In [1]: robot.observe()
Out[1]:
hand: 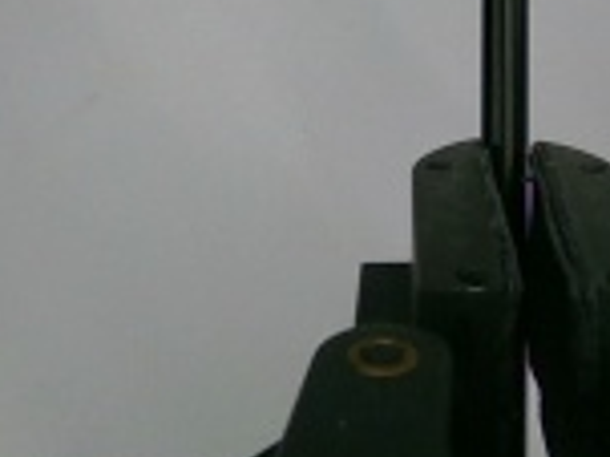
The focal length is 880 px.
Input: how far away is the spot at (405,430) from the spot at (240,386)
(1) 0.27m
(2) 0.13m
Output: 2
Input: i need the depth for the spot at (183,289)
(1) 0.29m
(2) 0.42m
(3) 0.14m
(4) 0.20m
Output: 4
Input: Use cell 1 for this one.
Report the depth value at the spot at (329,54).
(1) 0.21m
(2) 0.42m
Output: 1
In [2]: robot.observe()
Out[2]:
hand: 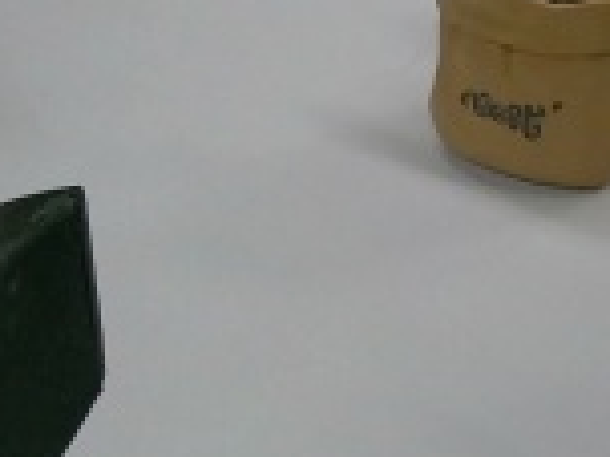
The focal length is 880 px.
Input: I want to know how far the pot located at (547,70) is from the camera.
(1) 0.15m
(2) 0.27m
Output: 2
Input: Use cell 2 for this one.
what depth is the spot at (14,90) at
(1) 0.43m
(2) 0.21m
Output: 1
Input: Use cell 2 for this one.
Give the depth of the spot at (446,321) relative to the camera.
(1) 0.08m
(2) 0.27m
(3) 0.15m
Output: 2
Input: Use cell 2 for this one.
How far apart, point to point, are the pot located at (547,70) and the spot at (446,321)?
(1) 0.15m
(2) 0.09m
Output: 2
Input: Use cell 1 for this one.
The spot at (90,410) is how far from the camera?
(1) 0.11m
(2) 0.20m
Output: 2
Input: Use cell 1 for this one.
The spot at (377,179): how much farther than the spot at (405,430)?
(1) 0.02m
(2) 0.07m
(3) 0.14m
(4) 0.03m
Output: 3
